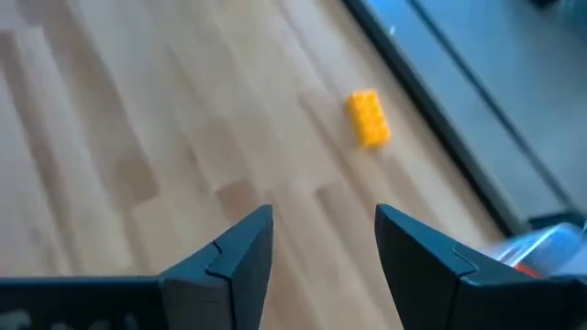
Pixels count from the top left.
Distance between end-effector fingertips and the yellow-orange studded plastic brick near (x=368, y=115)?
26.0 cm.
